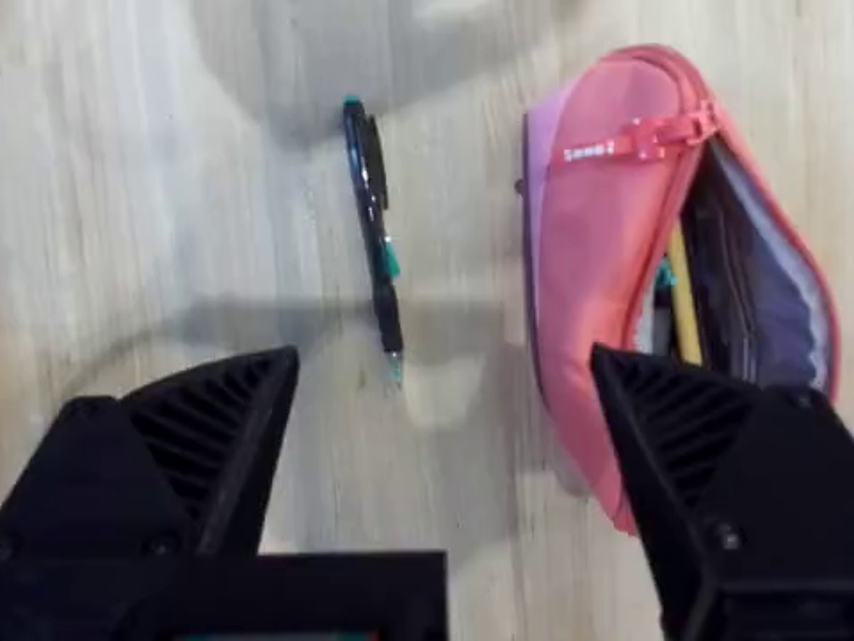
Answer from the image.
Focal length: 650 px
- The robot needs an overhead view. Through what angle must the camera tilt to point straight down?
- 11 deg
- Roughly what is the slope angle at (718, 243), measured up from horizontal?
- 83 deg
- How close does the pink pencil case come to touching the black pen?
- 65 mm
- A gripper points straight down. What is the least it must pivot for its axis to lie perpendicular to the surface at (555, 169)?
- 74 deg
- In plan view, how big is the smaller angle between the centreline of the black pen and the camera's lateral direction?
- 81 deg
